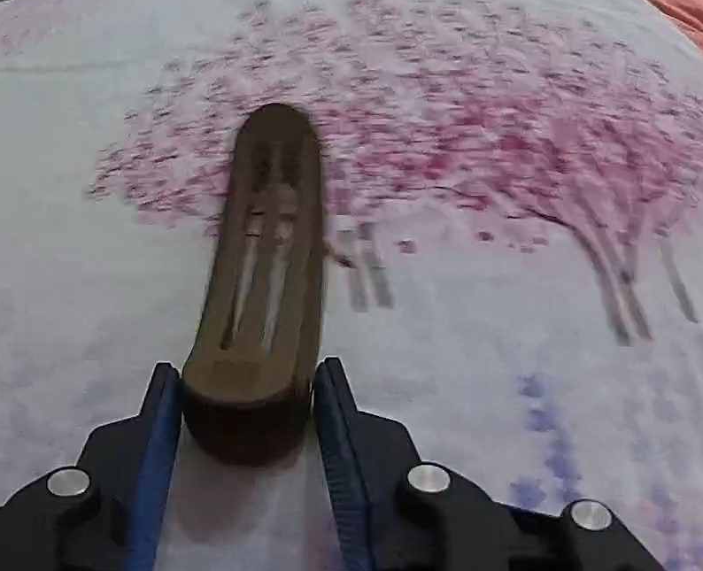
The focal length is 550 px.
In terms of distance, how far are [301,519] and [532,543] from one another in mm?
57

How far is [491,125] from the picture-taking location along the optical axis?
19.1 centimetres

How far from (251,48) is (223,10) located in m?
0.05

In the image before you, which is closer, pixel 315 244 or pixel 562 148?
pixel 315 244

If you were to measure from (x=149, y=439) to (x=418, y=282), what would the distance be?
0.09 m

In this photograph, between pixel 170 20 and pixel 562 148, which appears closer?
pixel 562 148

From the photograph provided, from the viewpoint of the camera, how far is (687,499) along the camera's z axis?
0.11m

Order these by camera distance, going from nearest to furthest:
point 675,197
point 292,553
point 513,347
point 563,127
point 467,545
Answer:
point 467,545
point 292,553
point 513,347
point 675,197
point 563,127

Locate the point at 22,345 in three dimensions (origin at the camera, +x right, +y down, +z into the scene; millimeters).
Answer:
(-95, 19, 139)

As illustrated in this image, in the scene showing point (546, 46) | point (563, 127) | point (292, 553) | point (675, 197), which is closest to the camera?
point (292, 553)

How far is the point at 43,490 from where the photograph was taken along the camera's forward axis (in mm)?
70

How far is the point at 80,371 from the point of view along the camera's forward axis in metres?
0.14

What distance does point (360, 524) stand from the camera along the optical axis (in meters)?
0.08

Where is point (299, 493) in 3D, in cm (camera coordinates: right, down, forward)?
(-1.0, 4.8, 11.9)

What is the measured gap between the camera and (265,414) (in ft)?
0.37

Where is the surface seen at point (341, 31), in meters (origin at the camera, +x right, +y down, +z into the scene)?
(-0.002, -0.115, 0.231)

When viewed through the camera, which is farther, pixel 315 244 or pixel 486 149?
pixel 486 149

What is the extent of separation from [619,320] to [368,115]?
113 millimetres

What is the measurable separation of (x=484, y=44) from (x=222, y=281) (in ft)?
0.55

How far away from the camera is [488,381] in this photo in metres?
0.14

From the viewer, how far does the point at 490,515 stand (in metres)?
0.08

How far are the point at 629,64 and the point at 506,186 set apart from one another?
0.383ft

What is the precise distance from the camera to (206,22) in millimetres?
241
